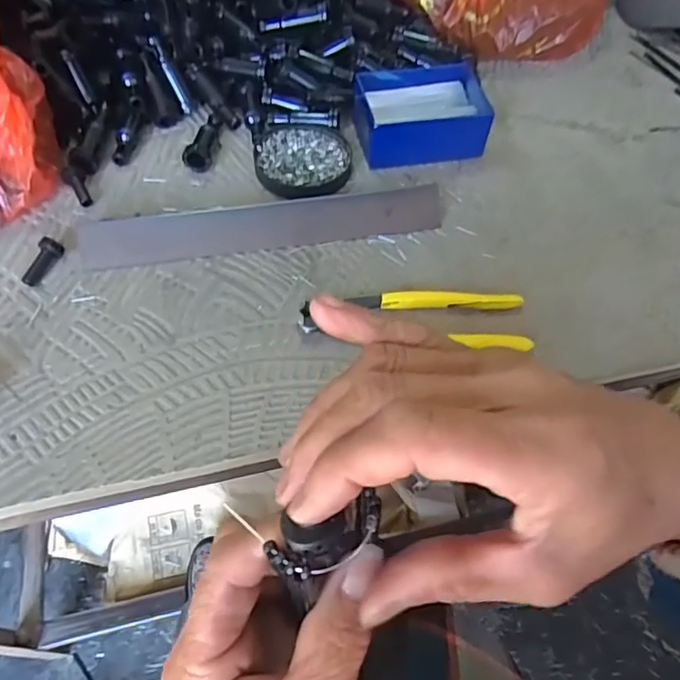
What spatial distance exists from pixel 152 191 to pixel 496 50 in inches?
15.21

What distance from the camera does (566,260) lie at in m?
0.46

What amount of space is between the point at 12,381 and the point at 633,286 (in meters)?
0.47

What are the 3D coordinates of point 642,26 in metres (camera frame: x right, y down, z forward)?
(0.364, -0.377, 0.675)

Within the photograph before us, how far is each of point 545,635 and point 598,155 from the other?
2.873 feet

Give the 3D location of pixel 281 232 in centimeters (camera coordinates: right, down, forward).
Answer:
(-4.7, -8.7, 45.2)

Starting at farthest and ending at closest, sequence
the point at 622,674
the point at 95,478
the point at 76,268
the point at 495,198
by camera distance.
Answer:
the point at 622,674, the point at 495,198, the point at 76,268, the point at 95,478

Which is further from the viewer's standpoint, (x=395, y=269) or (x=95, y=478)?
(x=395, y=269)

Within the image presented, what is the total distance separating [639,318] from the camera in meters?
0.43

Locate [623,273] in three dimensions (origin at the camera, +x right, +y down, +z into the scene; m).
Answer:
(0.230, -0.054, 0.456)

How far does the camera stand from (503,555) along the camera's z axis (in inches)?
6.31

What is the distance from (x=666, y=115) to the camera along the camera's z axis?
1.913 feet

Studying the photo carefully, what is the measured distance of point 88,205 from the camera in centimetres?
46.7

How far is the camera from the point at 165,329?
1.326 ft

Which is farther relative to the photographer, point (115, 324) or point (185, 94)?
point (185, 94)

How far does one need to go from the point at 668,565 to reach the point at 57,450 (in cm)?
33.3

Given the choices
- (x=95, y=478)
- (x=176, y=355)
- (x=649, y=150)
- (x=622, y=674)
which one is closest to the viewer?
(x=95, y=478)

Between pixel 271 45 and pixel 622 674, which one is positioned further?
pixel 622 674

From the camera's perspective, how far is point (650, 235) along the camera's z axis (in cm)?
47.6

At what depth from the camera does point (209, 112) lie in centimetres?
53.4

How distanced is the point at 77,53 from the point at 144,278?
0.23 m

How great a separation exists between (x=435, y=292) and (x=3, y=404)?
0.31 m

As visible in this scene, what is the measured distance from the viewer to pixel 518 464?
5.42 inches
